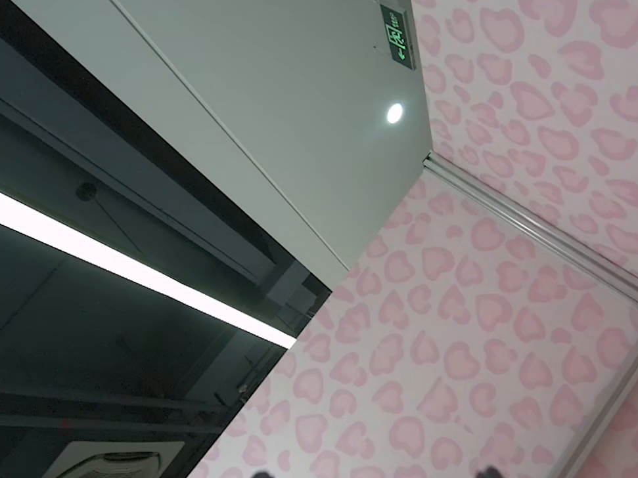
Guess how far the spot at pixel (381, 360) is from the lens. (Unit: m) 0.907m
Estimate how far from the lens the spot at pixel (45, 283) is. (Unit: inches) 107.8in
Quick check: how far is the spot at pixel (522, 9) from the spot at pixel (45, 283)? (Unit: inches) 114.0in
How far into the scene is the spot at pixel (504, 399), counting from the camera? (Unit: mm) 792mm
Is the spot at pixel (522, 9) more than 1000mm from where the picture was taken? nope
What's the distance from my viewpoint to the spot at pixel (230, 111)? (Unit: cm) 196.1cm
